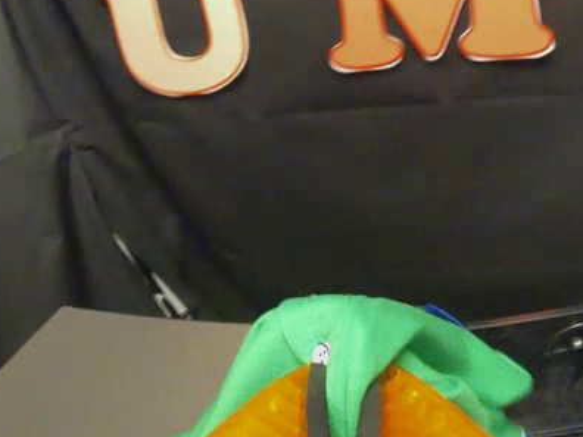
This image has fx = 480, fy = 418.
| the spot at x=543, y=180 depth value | 76.5 centimetres |
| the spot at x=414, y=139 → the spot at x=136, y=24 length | 56.3 centimetres |
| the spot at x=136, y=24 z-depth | 77.3 centimetres |
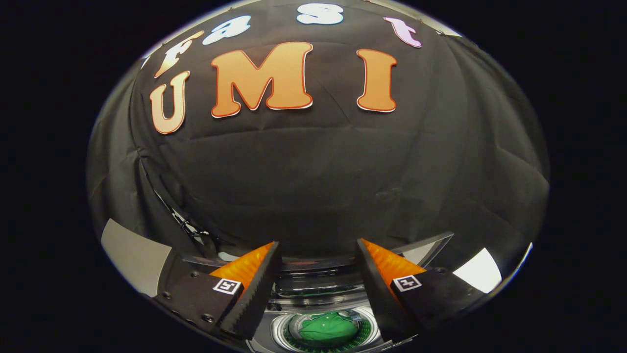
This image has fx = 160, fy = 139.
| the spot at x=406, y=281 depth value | 6.2 centimetres |
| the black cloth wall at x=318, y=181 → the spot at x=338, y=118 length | 30.3 centimetres |
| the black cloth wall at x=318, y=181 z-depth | 66.5 centimetres |
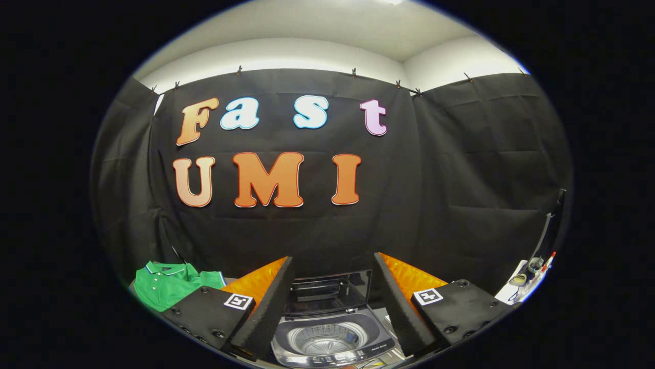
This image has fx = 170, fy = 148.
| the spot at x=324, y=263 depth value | 93.4 centimetres |
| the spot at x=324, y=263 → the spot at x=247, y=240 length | 49.3 centimetres |
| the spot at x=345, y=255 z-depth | 97.0 centimetres |
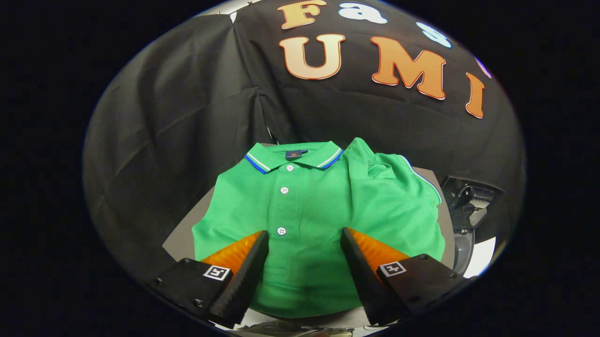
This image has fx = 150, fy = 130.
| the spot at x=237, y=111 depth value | 61.8 centimetres |
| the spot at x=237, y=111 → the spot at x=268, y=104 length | 19.9 centimetres |
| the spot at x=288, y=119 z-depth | 81.4 centimetres |
